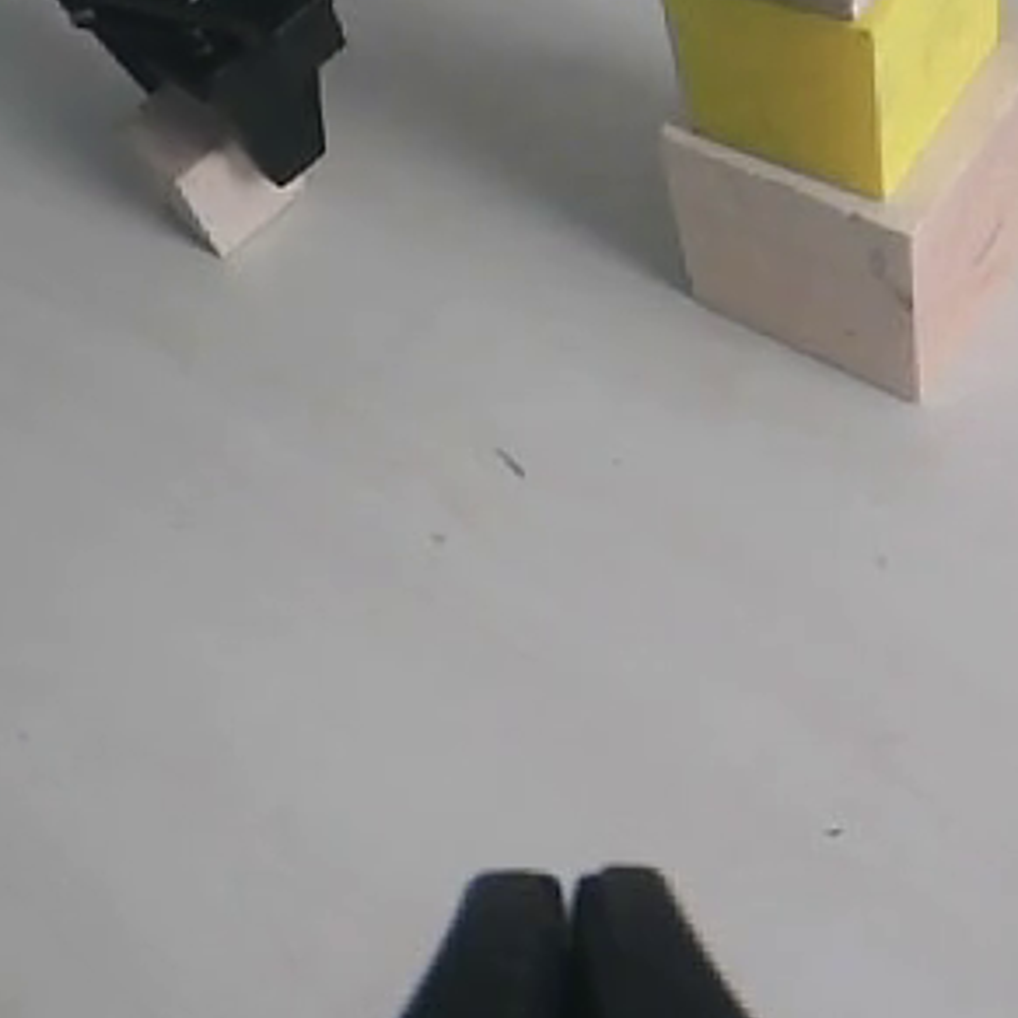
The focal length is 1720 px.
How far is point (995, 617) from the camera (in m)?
0.462
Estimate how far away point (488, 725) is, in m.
0.479
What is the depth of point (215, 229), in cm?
57.6
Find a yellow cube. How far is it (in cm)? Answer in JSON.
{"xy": [837, 99], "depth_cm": 41.4}
